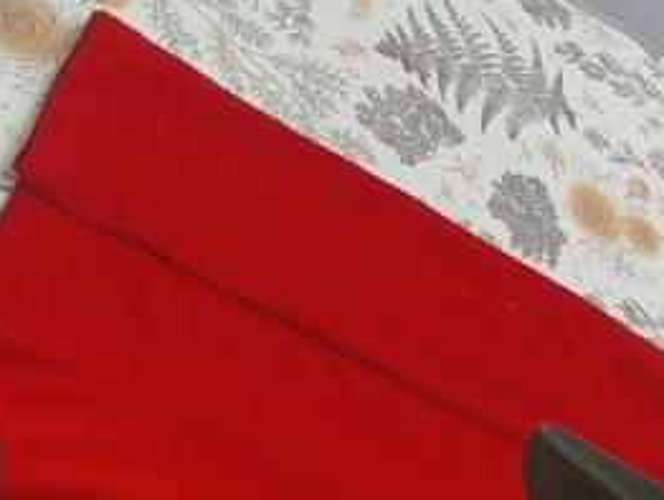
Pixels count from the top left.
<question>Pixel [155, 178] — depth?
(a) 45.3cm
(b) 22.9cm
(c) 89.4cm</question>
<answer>a</answer>
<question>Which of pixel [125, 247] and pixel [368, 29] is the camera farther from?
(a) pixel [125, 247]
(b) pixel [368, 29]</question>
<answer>b</answer>
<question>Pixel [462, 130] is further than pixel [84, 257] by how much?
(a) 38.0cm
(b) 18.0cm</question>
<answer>b</answer>
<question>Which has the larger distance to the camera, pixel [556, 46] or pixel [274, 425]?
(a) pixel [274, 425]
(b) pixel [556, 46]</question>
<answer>b</answer>
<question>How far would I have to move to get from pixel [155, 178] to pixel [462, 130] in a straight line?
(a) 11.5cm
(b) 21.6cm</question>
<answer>b</answer>
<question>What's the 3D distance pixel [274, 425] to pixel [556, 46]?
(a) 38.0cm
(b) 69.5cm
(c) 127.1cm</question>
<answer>a</answer>
